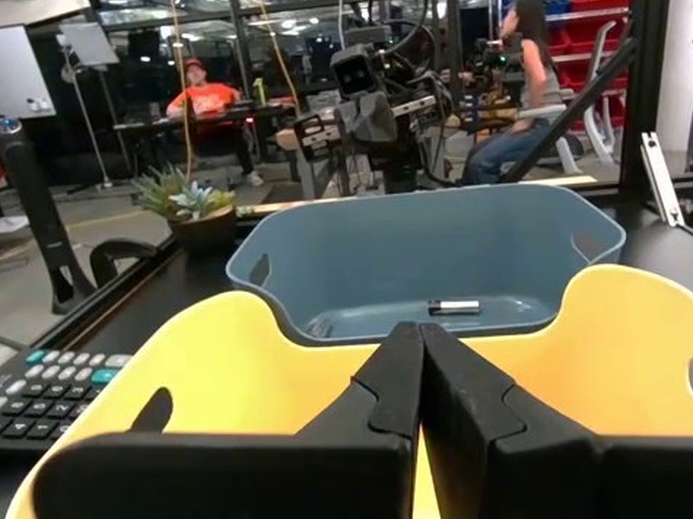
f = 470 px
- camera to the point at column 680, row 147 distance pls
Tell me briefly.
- About 3.09 m from the camera.
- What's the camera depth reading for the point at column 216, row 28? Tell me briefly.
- I'd say 3.92 m.
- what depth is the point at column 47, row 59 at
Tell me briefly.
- Roughly 4.04 m.
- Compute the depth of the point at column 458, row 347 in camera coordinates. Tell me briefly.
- Somewhere near 0.09 m.
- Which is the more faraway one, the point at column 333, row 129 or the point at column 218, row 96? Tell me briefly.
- The point at column 218, row 96 is the more distant one.
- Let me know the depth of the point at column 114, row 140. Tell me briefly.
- Close to 4.29 m.
